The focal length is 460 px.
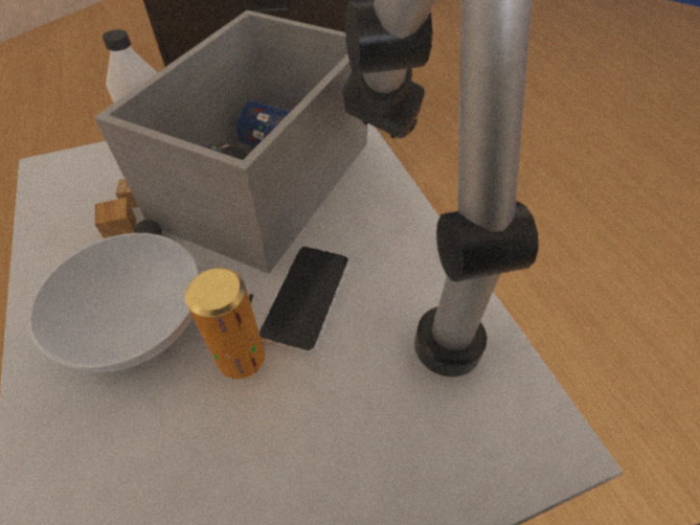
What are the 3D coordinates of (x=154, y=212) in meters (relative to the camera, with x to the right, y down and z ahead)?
(-0.258, -0.066, 0.602)

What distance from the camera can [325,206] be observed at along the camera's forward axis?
66.0 centimetres

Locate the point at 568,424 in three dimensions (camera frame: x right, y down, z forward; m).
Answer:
(0.221, 0.164, 0.464)

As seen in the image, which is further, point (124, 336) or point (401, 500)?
point (124, 336)

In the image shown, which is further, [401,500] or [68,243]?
[68,243]

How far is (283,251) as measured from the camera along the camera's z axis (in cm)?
60.1

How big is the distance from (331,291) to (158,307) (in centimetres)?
20.8

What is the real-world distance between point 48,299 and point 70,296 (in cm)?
2.5

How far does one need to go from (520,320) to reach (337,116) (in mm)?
1049

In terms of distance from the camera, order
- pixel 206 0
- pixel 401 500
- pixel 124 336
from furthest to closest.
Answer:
pixel 206 0 → pixel 124 336 → pixel 401 500

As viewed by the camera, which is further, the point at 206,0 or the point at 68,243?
the point at 206,0

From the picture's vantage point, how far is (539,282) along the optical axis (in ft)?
4.973

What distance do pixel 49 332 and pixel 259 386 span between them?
0.758 feet

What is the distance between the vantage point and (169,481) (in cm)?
42.9

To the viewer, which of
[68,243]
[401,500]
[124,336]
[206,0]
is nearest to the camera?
[401,500]

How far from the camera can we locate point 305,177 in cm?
58.4

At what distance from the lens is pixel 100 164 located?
71.8 centimetres

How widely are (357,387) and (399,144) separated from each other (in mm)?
1633

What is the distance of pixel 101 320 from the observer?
1.751 ft

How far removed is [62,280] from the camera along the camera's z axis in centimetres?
51.9

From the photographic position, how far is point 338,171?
68.0 centimetres

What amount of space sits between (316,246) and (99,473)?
34.6 centimetres

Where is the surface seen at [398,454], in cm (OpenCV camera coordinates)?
(4.8, 18.7, 44.5)
